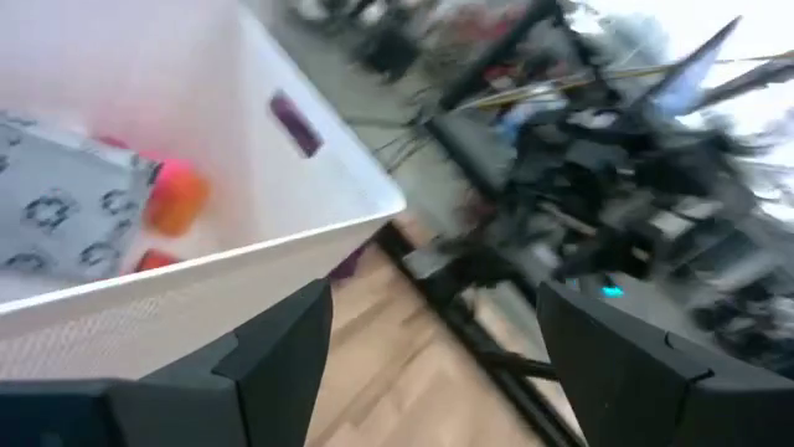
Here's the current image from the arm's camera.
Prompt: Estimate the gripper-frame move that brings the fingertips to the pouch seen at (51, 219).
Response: left 29.0 cm / down 4.7 cm / forward 20.3 cm

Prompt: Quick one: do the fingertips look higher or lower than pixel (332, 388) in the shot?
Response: higher

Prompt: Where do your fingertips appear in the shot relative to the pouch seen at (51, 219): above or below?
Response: below

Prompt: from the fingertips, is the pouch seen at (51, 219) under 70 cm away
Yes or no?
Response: yes

